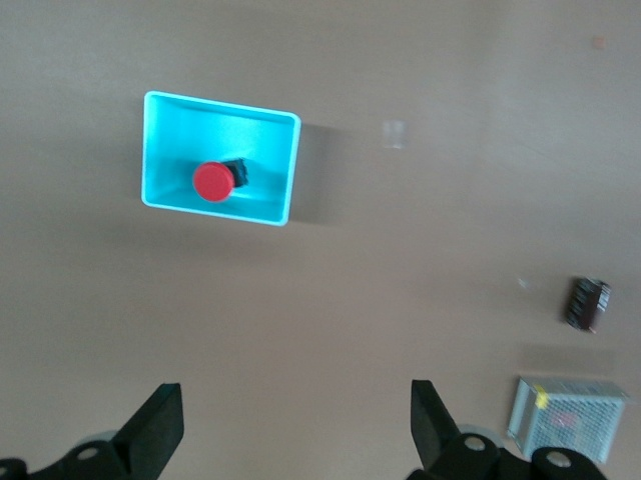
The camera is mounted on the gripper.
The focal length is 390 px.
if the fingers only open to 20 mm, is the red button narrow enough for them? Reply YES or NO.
NO
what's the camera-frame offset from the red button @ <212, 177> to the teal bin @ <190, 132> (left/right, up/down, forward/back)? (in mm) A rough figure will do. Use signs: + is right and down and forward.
-44, -62, 65
